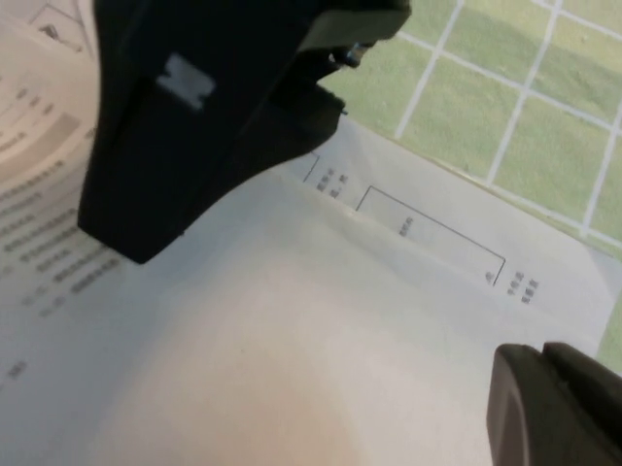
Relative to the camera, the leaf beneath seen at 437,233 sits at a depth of 0.216 m.
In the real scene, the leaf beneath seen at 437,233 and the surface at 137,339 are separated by 0.112 m, point to point.
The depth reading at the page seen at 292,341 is 0.197 m.
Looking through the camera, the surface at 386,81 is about 0.262 m away.
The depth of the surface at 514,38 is 0.277 m.
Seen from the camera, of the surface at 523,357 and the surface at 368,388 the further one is the surface at 368,388.
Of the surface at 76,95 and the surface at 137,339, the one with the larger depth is the surface at 76,95.
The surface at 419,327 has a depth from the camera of 0.202 m.
